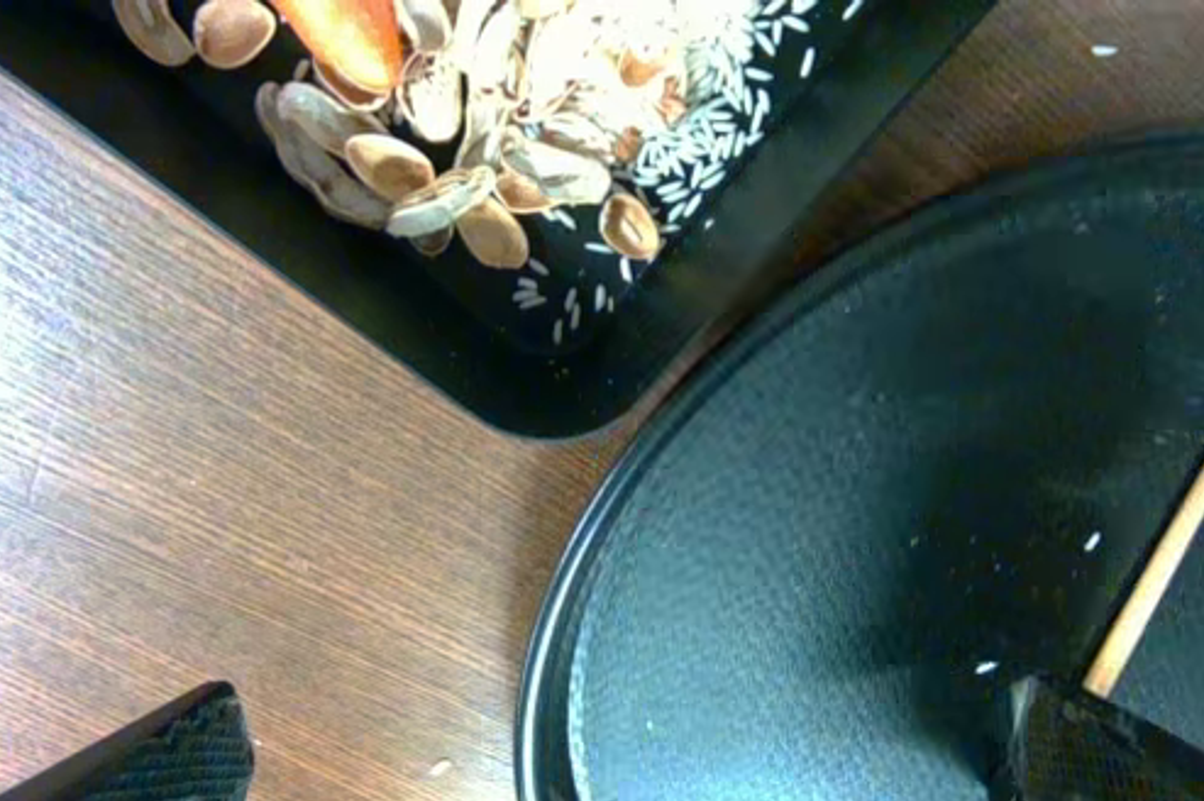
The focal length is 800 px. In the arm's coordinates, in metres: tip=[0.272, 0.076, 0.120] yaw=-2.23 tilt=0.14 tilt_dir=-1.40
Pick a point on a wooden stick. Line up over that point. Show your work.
Wooden stick: pixel (1168, 550)
Going straight down, the gripper lands at: (593, 405)
Error right in the picture ≈ 0.181 m
Error up in the picture ≈ -0.052 m
Picture right, in the arm's axes = (cos(yaw), sin(yaw)) = (cos(-2.23), sin(-2.23)) = (-0.612, -0.790)
Picture up, in the arm's axes = (-sin(yaw), cos(yaw)) = (0.790, -0.612)
Move = error right × picture right + error up × picture up = 0.181 × (-0.612, -0.790) + (-0.052) × (0.790, -0.612) = (-0.152, -0.111) m
Goal = tip + move = (0.272, 0.076) + (-0.152, -0.111) = (0.120, -0.035) m
Length of the move = √((-0.152)² + (-0.111)²) = 0.188 m
Lined up to begin with (within 0.02 m)? 0.188 ≥ 0.02, so no
